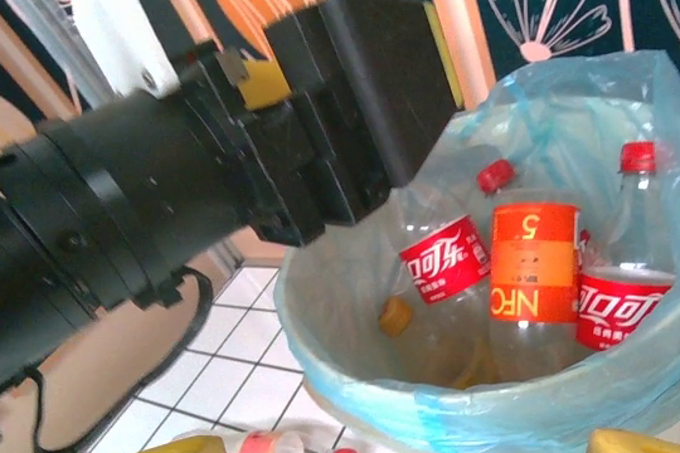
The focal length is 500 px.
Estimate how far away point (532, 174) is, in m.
0.394
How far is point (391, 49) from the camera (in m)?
0.149
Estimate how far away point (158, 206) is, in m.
0.145
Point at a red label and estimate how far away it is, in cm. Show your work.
Pixel: (448, 261)
Endpoints: (414, 280), (482, 242)
Size in the image = √((482 - 414)² + (280 - 242)²) = 78 px
True size ≈ 5.7 cm
Distance = focal length · true size / size in the image = 500 · 5.7 / 78 = 36.5 cm
